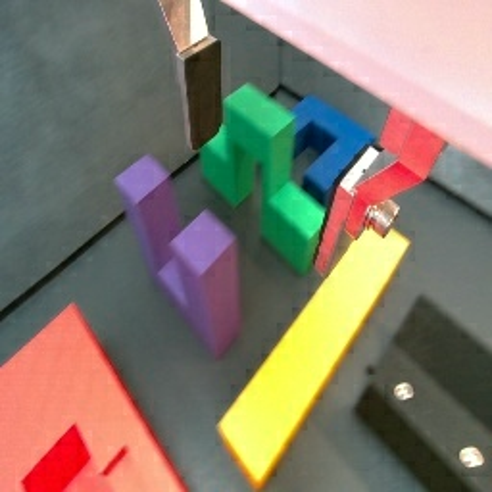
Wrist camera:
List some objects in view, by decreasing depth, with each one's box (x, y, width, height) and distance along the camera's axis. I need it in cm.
1. blue block: [292, 96, 85, 110]; 36.6 cm
2. green block: [200, 127, 54, 79]; 32.0 cm
3. green block: [261, 181, 64, 94]; 27.5 cm
4. green block: [225, 85, 69, 113]; 25.0 cm
5. black plastic part: [357, 298, 135, 194]; 23.4 cm
6. yellow block: [217, 231, 192, 257]; 20.6 cm
7. red plastic block: [0, 304, 186, 188]; 18.8 cm
8. purple U-shaped block: [115, 156, 125, 201]; 18.6 cm

